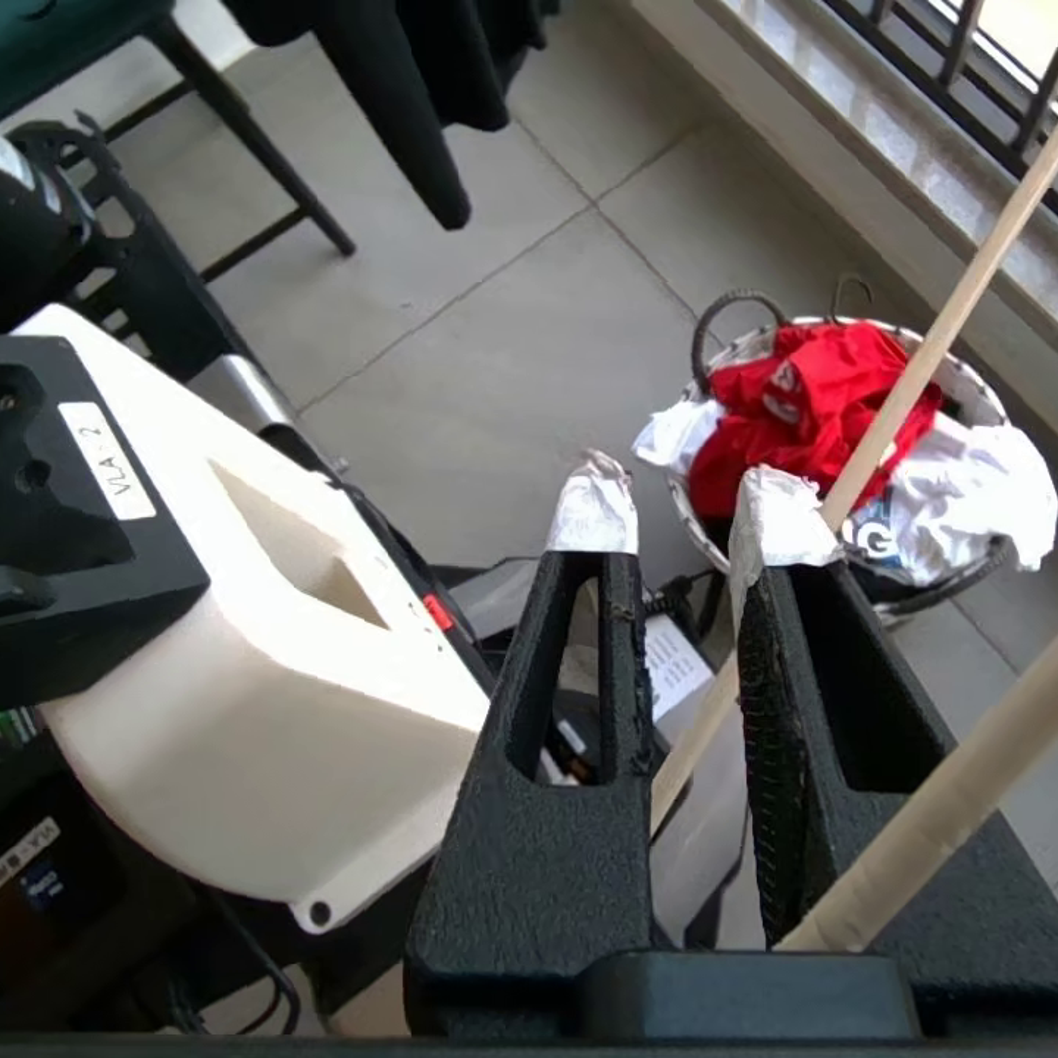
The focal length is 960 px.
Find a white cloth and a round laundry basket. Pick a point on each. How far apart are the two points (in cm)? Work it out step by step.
White cloth: pixel (974, 494), depth ≈ 98.1 cm
Round laundry basket: pixel (923, 597), depth ≈ 94.9 cm
Offset in the image plane ≈ 12.1 cm
Depth offset = 98.1 - 94.9 = 3.2 cm
Distance = sqrt(offset in the image plane^2 + depth offset^2) = sqrt(12.1^2 + 3.2^2) = 12.5 cm
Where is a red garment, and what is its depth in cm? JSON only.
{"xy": [805, 394], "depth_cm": 94.4}
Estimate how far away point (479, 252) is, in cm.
156.4
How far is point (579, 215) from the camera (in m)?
1.549
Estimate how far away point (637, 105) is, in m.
1.581
